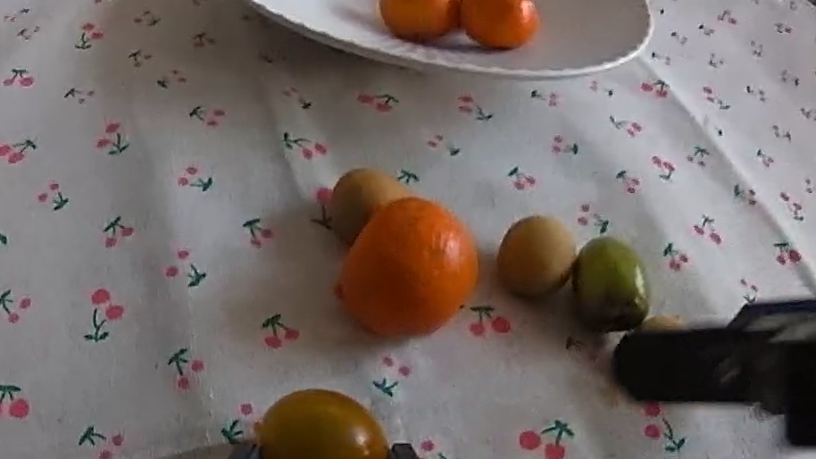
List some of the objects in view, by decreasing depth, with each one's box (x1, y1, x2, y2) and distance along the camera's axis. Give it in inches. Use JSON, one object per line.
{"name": "small beige potato", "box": [329, 168, 412, 245], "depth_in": 8.5}
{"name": "small beige potato", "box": [496, 215, 577, 298], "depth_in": 8.2}

